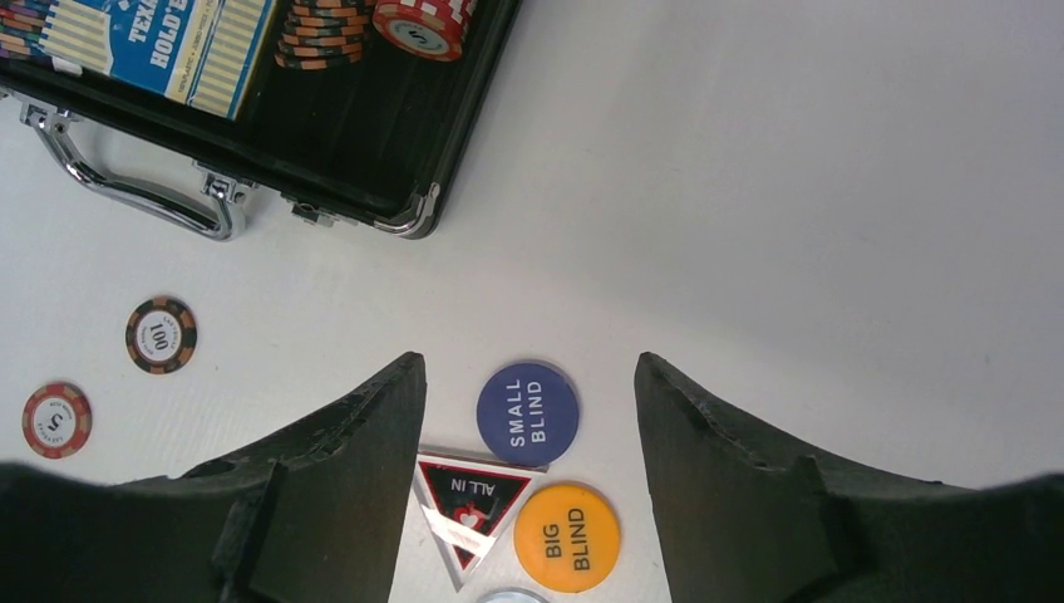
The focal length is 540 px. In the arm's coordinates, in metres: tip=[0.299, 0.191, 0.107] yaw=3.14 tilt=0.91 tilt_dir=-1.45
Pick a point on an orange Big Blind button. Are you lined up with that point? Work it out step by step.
Orange Big Blind button: pixel (566, 528)
Spot straight below the gripper: (568, 340)
Error right in the picture ≈ -0.001 m
Error up in the picture ≈ -0.086 m
Picture right, in the arm's axes = (cos(yaw), sin(yaw)) = (cos(3.14), sin(3.14)) = (-1.000, 0.002)
Picture up, in the arm's axes = (-sin(yaw), cos(yaw)) = (-0.002, -1.000)
Move = error right * picture right + error up * picture up = -0.001 * (-1.000, 0.002) + (-0.086) * (-0.002, -1.000) = (0.001, 0.086) m
Target = tip + move = (0.299, 0.191) + (0.001, 0.086) = (0.300, 0.277) m
Length of the move = sqrt(0.001^2 + 0.086^2) = 0.086 m
Lined up (within 0.02 m)? 0.086 >= 0.02, so no
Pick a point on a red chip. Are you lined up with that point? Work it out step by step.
Red chip: pixel (57, 413)
Spot straight below the gripper: (568, 340)
Error right in the picture ≈ -0.277 m
Error up in the picture ≈ -0.042 m
Picture right, in the arm's axes = (cos(yaw), sin(yaw)) = (cos(3.14), sin(3.14)) = (-1.000, 0.002)
Picture up, in the arm's axes = (-sin(yaw), cos(yaw)) = (-0.002, -1.000)
Move = error right * picture right + error up * picture up = -0.277 * (-1.000, 0.002) + (-0.042) * (-0.002, -1.000) = (0.277, 0.041) m
Target = tip + move = (0.299, 0.191) + (0.277, 0.041) = (0.576, 0.232) m
Length of the move = sqrt(0.277^2 + 0.041^2) = 0.280 m
Lined up (within 0.02 m)? 0.280 >= 0.02, so no
